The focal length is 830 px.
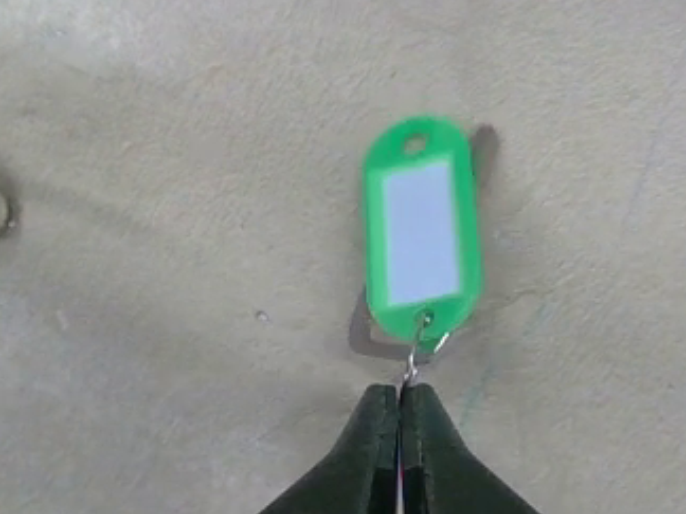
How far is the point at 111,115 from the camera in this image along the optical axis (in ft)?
0.58

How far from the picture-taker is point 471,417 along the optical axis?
6.96 inches

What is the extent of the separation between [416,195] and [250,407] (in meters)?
0.06

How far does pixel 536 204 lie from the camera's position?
172 millimetres

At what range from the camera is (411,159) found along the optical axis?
0.16 meters

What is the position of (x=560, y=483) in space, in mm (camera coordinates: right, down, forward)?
(47, 50, 176)

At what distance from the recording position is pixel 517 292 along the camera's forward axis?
6.85 inches

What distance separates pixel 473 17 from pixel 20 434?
0.431 ft

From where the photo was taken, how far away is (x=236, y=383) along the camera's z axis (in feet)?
0.59

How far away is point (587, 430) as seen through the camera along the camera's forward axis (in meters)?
0.17

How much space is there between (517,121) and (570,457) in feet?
0.24

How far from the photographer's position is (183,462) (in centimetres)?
18.2

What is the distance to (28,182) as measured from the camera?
0.18 meters

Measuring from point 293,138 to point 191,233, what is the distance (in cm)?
2.9

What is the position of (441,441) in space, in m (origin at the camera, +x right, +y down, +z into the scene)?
(0.013, 0.025, 0.112)

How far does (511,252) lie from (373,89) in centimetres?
4.4

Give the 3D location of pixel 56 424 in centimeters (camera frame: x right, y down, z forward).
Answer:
(-6.2, 3.7, 18.4)

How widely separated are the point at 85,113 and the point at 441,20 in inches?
2.98
